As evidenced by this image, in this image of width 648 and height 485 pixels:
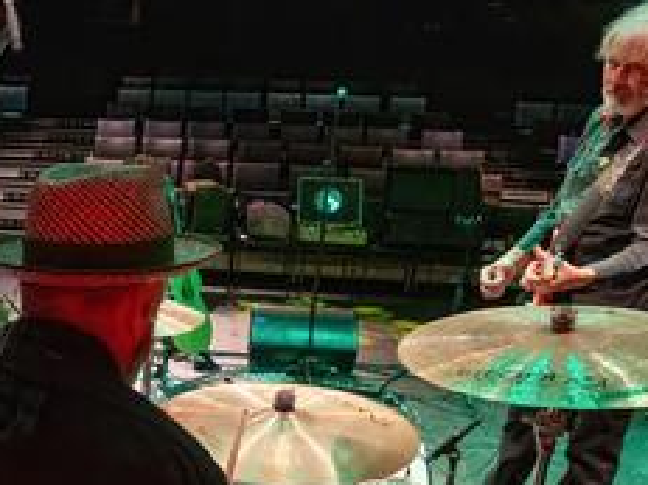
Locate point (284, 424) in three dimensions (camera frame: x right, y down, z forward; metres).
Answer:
(-0.10, 0.45, 2.23)

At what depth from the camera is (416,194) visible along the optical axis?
8.34 metres

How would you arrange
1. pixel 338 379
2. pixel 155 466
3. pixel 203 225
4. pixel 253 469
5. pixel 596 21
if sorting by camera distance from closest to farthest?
1. pixel 155 466
2. pixel 253 469
3. pixel 338 379
4. pixel 203 225
5. pixel 596 21

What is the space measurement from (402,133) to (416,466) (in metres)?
8.38

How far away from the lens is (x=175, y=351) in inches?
179

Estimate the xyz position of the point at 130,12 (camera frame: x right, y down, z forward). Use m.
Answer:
(-3.20, -3.79, 14.62)

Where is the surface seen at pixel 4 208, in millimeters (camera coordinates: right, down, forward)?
(-3552, -404, 9511)

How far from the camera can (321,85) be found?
14.0 metres

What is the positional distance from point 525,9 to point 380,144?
4.65 meters

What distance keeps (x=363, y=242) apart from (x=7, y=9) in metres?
6.26

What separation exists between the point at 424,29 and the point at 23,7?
6.33 m

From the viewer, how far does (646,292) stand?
3.62 m

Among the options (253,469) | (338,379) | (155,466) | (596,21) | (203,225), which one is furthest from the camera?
(596,21)

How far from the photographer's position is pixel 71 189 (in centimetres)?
130

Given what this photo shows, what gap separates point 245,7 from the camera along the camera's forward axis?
582 inches

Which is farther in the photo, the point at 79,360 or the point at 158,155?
the point at 158,155

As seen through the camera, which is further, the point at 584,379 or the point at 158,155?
the point at 158,155

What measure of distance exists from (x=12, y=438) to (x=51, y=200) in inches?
15.1

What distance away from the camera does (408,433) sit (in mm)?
2269

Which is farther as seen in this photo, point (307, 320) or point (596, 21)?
point (596, 21)

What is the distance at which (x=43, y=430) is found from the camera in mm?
1097

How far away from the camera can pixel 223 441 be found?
7.05ft

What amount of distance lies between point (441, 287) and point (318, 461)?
722cm
